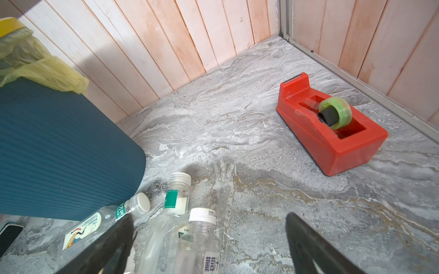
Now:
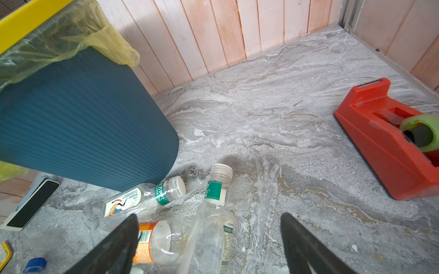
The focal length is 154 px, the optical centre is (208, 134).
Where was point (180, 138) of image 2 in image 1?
[147, 156]
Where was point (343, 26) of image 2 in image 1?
[282, 35]
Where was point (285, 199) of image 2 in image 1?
[240, 195]
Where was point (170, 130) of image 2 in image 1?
[135, 149]
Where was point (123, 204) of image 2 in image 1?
[82, 232]
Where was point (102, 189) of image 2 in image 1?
[68, 223]
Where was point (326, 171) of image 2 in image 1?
[273, 162]
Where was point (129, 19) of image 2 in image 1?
[87, 51]
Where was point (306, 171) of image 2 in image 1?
[256, 165]
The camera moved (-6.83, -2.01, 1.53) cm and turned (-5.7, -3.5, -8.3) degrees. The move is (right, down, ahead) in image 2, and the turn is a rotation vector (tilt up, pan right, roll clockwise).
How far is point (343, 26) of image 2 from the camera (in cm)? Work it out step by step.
Same point in image 1: (282, 35)
Lens distortion: small, but non-square pixels can throw off triangulation
Depth: about 43.4 cm
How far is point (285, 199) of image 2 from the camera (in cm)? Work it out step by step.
Same point in image 1: (240, 195)
Lens distortion: small
Without the rotation = (240, 195) rotated by (5.7, 3.5, 8.3) degrees = (241, 183)
Shift in x = 241 - 285 = -44 px
Pixels from centre = 241 - 208 = 33 px
Depth = (focal length * move right - pixels from centre * move ahead) / shift = (154 * (-6.83) - 33 * 1.53) / (-44) = (-1051.82 - 50.49) / (-44) = -1102.31 / (-44) = 25.1 cm
